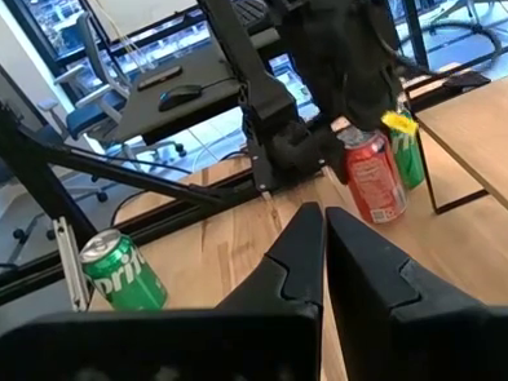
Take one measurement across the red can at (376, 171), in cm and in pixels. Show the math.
Physical span ≈ 5.5 cm
Edge pixels: (349, 180), (394, 166)
Apparent span = √((394 − 349)² + (180 − 166)²) = 47 px
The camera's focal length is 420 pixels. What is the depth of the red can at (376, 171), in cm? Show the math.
Distance from the camera = focal length × physical span / apparent span = 420 × 5.5 / 47 = 49.1 cm
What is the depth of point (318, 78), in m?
0.43
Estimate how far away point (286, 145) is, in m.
0.67
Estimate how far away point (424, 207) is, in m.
0.56
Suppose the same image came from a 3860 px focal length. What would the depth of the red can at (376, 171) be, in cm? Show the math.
Distance from the camera = focal length × physical span / apparent span = 3860 × 5.5 / 47 = 451.7 cm
